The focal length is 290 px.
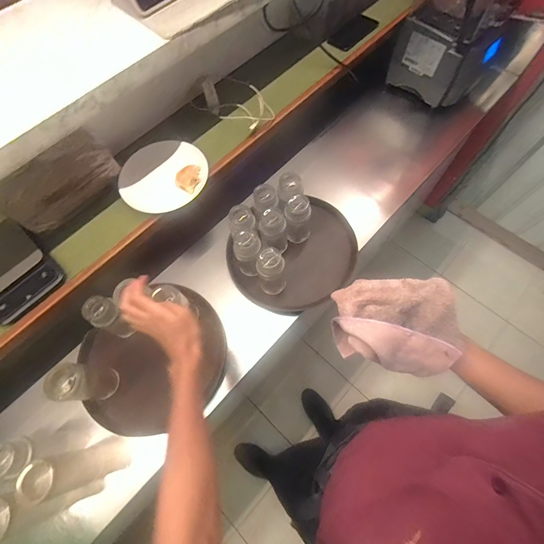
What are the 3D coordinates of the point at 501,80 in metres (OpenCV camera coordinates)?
(0.873, -0.729, 1.121)

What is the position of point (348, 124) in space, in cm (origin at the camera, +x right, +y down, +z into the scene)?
(35.1, -68.2, 135.9)

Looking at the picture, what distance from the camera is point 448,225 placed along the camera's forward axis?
184.7cm

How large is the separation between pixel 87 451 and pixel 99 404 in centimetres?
9.4

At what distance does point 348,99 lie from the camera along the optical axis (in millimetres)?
1227

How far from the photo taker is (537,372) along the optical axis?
5.235 ft

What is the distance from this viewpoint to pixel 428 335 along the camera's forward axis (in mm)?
476

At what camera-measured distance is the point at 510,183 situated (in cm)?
152.9

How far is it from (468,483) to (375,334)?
0.845 feet

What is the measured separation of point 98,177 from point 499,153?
169.5 cm

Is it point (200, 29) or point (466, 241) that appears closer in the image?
point (200, 29)

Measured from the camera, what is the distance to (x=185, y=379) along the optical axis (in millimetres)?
471

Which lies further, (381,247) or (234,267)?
(381,247)

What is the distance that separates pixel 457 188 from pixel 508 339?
0.892 meters

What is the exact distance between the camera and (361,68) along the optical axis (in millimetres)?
1050

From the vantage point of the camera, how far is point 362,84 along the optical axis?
3.672 ft

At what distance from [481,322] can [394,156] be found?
1082 millimetres

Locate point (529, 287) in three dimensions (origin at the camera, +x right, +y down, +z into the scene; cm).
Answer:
(149.7, 8.9, 171.7)

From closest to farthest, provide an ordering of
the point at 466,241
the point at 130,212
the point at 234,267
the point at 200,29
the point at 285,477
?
the point at 200,29 → the point at 130,212 → the point at 234,267 → the point at 285,477 → the point at 466,241

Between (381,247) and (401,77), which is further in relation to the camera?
(381,247)

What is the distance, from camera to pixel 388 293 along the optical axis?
531mm

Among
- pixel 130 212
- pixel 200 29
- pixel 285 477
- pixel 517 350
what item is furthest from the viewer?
pixel 517 350

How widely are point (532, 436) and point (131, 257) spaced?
764 millimetres
